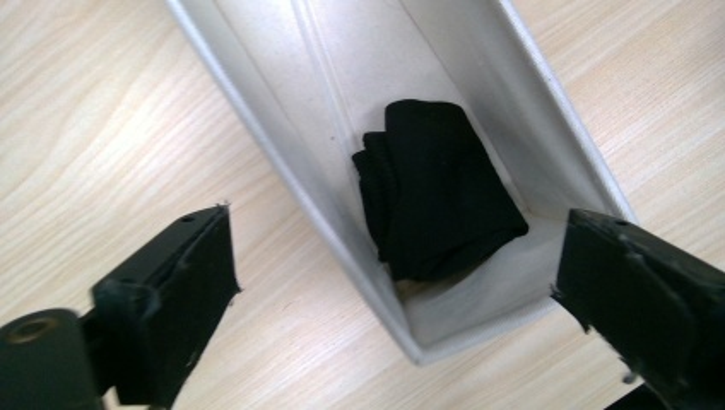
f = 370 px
Checking: how far is the white tray at pixel 479,328 from my camera right now? Answer: 0.139 m
Tell me the distance from the viewpoint to the spot at pixel 341,113. Answer: 0.232 m
If I'm looking through this camera, how far away is the spot at pixel 188,180? Answer: 0.245 m
Of the spot at pixel 580,181 and the spot at pixel 529,229, which has the smaller depth? Answer: the spot at pixel 580,181
Check: the spot at pixel 0,137 nearer than 0.1 m to camera? Answer: no
What's the difference between how far the spot at pixel 176,33 is and how far the spot at pixel 542,84 is from the camera? Answer: 0.103 m
